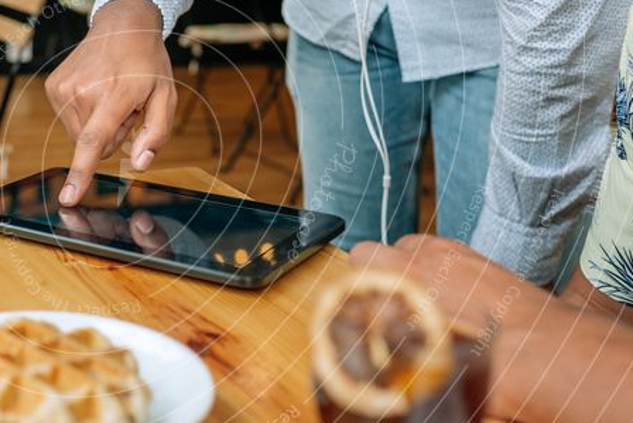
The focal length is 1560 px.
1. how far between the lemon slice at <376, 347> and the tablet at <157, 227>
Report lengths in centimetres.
36.0 cm.
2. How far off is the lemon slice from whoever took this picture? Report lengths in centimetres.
67.7 cm.
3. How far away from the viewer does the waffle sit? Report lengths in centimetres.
71.8 cm.
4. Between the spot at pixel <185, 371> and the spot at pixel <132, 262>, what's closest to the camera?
The spot at pixel <185, 371>.
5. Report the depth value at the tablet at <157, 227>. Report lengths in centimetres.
102.3 cm.
